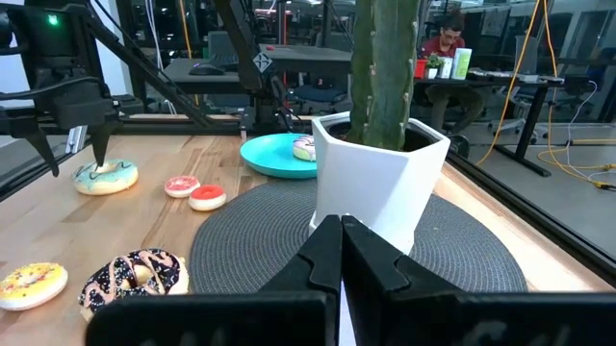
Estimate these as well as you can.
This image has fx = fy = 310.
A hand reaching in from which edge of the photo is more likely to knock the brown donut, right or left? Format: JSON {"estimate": "left"}
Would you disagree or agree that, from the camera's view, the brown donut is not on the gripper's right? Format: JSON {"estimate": "agree"}
